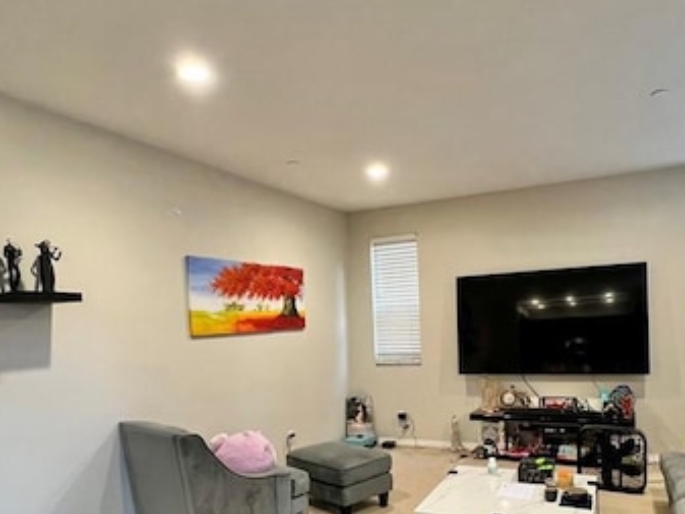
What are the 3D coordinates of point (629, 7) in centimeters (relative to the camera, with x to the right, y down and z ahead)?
(118, -100, 230)

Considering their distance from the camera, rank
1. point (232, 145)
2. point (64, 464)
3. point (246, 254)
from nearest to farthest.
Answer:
point (64, 464)
point (232, 145)
point (246, 254)

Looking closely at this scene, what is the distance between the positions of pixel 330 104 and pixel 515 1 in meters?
1.28

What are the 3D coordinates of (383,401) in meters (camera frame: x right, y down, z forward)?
(0.48, 1.65, 5.90)

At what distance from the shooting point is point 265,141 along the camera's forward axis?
3893mm

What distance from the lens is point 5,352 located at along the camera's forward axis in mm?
2970

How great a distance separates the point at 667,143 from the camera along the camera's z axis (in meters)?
3.97

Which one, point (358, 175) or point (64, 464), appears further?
point (358, 175)

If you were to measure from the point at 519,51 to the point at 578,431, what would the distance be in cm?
316

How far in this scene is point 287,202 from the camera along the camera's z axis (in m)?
5.32

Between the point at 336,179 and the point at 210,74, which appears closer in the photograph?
the point at 210,74

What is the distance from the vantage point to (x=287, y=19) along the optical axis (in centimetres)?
245

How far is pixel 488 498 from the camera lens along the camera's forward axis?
3044 mm

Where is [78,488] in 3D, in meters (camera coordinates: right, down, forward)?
(-1.54, 1.38, 3.15)

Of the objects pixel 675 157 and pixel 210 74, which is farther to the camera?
pixel 675 157

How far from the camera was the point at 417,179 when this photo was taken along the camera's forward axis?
492cm

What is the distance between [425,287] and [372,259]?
28.4 inches

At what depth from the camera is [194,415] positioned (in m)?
3.99

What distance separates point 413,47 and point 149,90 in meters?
1.42

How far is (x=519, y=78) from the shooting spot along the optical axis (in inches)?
116

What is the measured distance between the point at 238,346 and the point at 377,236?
2.25 metres

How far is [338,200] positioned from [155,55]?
303 cm

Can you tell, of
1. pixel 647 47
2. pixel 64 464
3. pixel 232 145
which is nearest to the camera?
pixel 647 47
